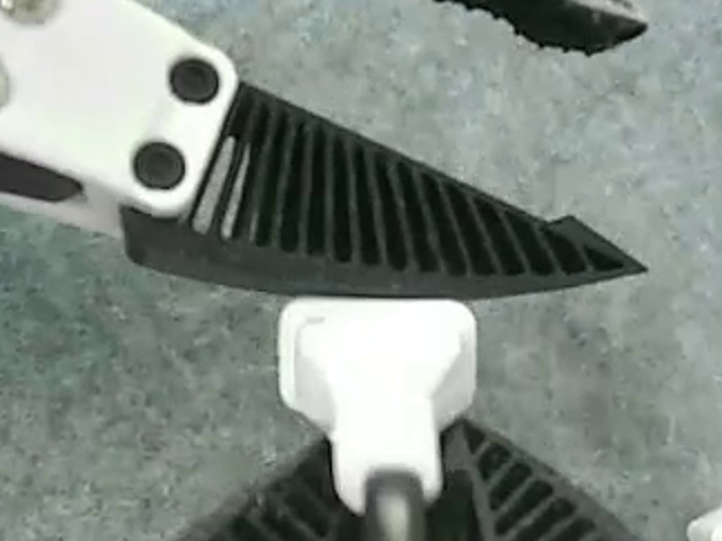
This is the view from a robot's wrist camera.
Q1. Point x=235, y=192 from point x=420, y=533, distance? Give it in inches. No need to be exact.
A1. About 2 in.

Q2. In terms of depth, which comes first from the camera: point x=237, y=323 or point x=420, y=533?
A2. Point x=420, y=533.

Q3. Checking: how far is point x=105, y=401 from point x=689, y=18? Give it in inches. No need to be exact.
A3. About 10 in.

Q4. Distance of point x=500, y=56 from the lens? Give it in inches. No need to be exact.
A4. About 14 in.

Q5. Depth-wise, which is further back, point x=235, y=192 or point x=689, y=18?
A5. Point x=689, y=18.

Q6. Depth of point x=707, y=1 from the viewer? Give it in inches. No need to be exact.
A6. About 15 in.

